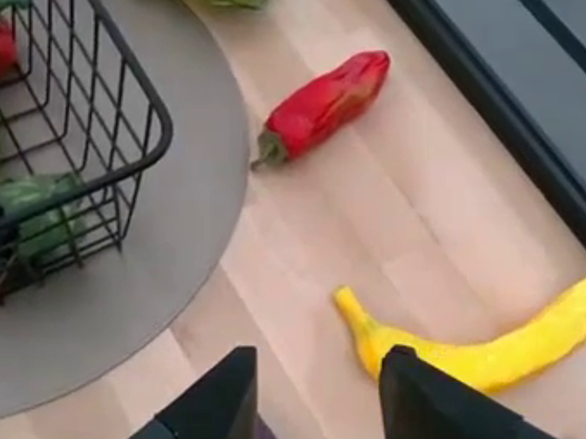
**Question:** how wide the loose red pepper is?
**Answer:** 3.7 cm

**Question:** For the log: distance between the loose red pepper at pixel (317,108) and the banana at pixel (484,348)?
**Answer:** 19.5 cm

